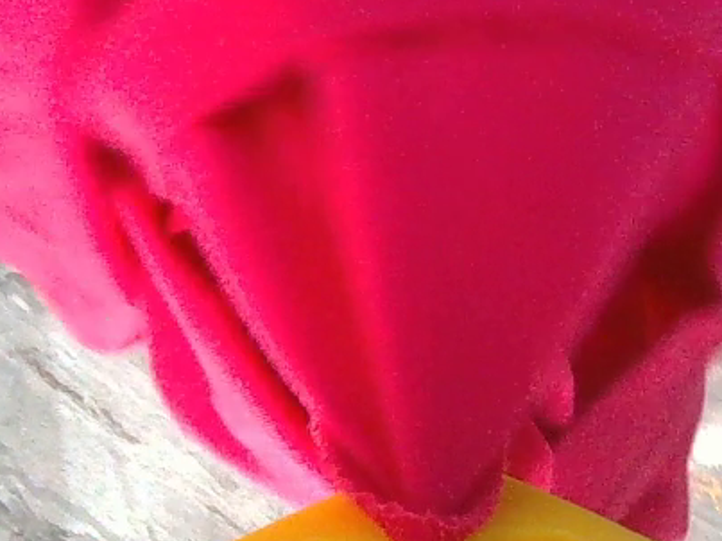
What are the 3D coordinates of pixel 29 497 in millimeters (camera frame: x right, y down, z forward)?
(-241, 165, 541)

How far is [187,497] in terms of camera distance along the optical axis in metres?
0.42

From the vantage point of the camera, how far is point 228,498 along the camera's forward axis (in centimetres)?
39.4

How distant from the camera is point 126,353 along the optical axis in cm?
41.2

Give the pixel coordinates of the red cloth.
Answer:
[439,163]

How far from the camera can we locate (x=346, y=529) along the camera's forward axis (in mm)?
75

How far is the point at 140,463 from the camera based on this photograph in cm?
43.8

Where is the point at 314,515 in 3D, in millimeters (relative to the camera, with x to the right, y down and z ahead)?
(-5, 27, 79)

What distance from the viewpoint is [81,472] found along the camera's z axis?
484 mm

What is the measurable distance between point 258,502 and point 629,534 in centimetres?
33.2

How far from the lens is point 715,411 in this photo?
0.22m

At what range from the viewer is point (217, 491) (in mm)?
398
